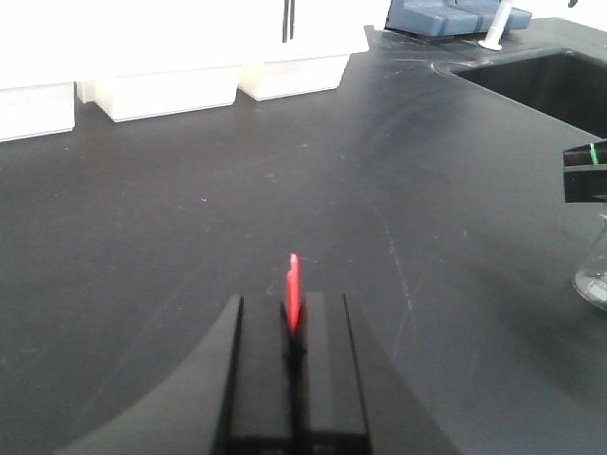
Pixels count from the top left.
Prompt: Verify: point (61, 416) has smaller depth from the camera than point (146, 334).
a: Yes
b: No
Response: a

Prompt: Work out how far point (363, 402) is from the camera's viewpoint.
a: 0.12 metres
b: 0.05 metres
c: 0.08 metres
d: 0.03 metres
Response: c

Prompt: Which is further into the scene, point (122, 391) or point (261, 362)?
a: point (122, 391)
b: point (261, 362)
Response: a

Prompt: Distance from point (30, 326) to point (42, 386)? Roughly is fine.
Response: 0.04 metres

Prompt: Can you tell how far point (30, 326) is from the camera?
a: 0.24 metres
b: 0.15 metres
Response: a

